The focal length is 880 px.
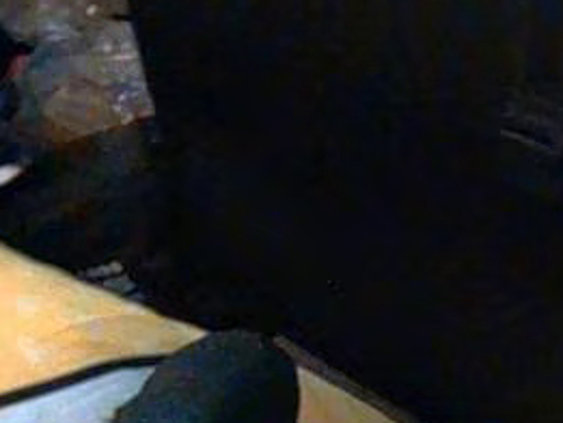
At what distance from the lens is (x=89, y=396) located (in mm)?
356

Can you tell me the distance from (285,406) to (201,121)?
81.1 centimetres

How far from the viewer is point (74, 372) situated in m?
0.363

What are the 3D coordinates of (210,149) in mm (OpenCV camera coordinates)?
(-68, -59, 914)

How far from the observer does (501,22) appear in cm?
56.4

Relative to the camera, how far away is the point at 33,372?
360 mm

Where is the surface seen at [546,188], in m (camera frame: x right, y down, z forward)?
(0.183, -0.017, 0.596)

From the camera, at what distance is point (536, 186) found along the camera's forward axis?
0.603 m

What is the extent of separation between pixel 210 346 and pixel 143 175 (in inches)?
37.60

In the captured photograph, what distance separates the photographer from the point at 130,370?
0.369 m

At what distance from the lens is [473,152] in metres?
0.631

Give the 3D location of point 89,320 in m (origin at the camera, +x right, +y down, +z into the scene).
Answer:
(-0.081, 0.048, 0.394)

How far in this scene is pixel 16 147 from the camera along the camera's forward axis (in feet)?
3.781

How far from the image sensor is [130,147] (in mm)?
1063
